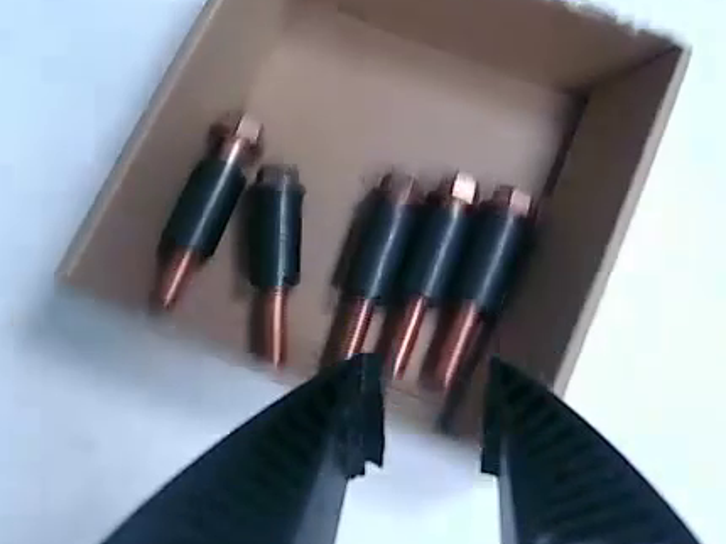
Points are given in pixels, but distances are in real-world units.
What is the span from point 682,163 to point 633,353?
0.079 m

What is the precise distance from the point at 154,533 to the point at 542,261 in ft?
0.641

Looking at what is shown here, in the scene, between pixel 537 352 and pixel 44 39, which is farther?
pixel 44 39

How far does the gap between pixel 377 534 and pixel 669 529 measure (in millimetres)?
180

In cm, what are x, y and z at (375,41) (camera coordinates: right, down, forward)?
(0.5, -9.5, 31.4)

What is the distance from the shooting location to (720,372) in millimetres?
262

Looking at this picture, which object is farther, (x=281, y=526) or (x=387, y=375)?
(x=387, y=375)

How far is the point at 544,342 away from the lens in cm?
23.6

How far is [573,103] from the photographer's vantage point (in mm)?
302

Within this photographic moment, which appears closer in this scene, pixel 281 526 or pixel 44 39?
pixel 281 526

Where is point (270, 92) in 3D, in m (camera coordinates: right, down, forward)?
(-0.037, -0.072, 0.311)

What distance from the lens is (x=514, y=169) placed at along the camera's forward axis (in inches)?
11.60

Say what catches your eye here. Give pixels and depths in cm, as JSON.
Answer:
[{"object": "black sleeve", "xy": [206, 205], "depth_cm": 28.2}, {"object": "copper bolt", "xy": [179, 279], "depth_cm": 28.3}]

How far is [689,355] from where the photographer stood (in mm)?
265

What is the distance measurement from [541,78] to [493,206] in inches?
2.54

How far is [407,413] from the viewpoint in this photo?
0.879 feet

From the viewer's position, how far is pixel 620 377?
0.265m

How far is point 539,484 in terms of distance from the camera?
9.9 centimetres
